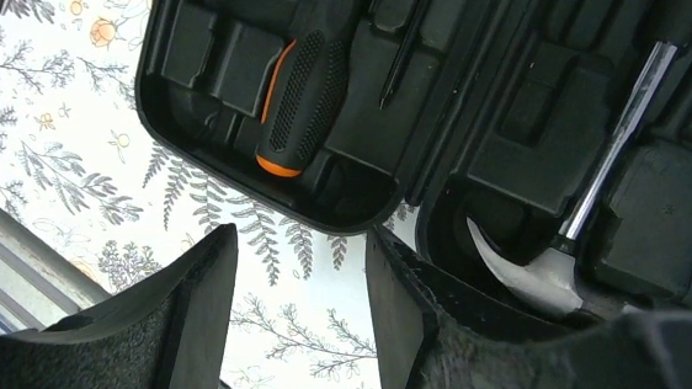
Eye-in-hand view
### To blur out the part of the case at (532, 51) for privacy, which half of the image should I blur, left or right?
right

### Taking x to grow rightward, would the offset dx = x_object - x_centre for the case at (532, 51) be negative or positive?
positive

